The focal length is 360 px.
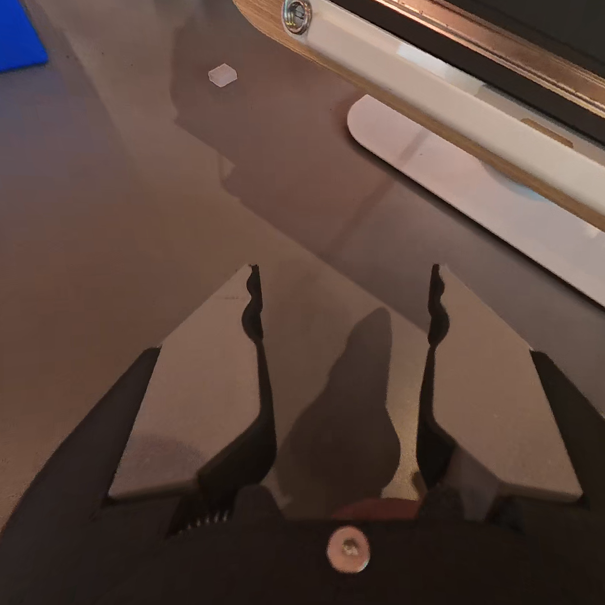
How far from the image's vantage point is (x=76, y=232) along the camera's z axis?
20.4 centimetres

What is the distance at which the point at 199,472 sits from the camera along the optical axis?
0.07 m

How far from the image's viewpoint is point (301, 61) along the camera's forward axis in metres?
0.27

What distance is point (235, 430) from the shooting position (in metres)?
0.07

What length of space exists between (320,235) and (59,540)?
0.546 ft

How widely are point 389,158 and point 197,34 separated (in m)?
0.18

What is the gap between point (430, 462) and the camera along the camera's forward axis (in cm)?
7.2

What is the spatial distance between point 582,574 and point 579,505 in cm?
1.1

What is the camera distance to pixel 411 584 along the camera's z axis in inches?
1.78

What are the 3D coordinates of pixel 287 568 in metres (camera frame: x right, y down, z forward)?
(-0.001, 0.035, 0.049)

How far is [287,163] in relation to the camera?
225mm

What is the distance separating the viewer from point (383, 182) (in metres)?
0.22

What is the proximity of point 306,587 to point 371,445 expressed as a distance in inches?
4.50

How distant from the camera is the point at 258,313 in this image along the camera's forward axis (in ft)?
0.38

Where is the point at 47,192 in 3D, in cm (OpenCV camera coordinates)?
(-13.5, -6.0, 21.6)

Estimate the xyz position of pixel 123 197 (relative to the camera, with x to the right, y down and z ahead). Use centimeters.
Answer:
(-9.6, -5.9, 21.4)
